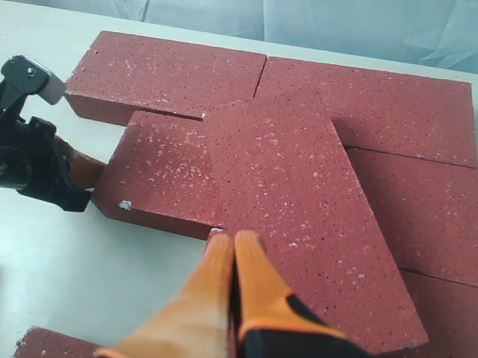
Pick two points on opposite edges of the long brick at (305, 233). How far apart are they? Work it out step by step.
Physical size ≈ 22.2 cm
Endpoints: (245, 101), (353, 340)
Size in the image = √((353 − 245)² + (340 − 101)²) = 262 px
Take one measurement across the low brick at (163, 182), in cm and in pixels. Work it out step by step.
Physical size ≈ 12.4 cm
Endpoints: (153, 227), (178, 118)
Size in the image = √((178 − 153)² + (227 − 118)²) = 112 px
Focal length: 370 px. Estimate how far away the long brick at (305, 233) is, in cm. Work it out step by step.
Depth = focal length × physical size ÷ size in the image = 370 × 22.2 ÷ 262 = 31.4 cm
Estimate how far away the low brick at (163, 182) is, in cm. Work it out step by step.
Depth = focal length × physical size ÷ size in the image = 370 × 12.4 ÷ 112 = 41.0 cm
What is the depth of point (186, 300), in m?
0.078
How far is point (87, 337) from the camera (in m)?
0.347
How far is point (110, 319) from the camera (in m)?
0.355
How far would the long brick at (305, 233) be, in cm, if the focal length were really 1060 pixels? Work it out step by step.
Depth = focal length × physical size ÷ size in the image = 1060 × 22.2 ÷ 262 = 89.8 cm
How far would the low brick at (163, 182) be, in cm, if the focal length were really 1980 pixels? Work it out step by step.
Depth = focal length × physical size ÷ size in the image = 1980 × 12.4 ÷ 112 = 219.2 cm
